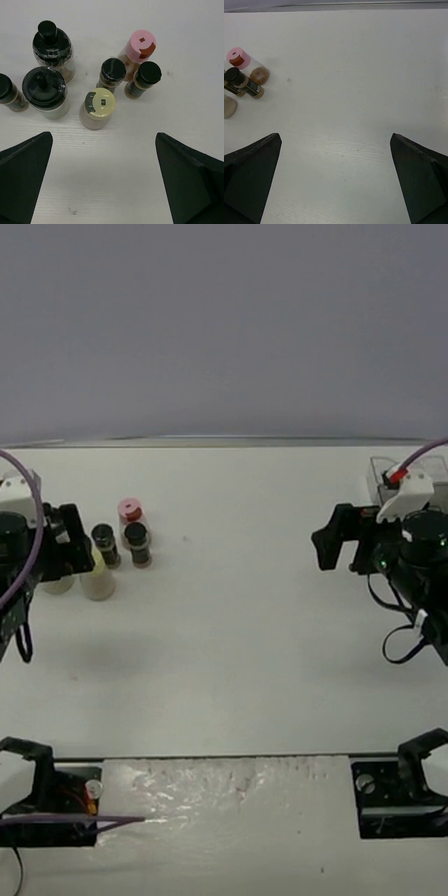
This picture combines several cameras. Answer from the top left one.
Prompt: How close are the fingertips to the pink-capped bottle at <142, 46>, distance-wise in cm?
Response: 21.2cm

